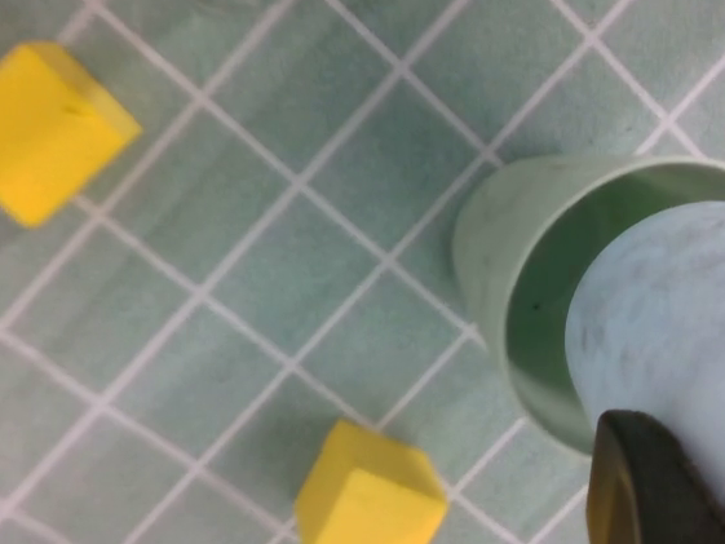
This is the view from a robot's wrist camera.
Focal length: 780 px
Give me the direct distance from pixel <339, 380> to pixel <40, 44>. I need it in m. 0.137 m.
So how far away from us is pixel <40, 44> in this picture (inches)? 8.3 in.
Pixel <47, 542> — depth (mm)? 265 mm.
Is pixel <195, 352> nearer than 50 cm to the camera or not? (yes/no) Yes.
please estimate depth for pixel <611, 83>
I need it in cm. 25.8 cm.
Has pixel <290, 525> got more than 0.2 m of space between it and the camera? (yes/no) Yes.
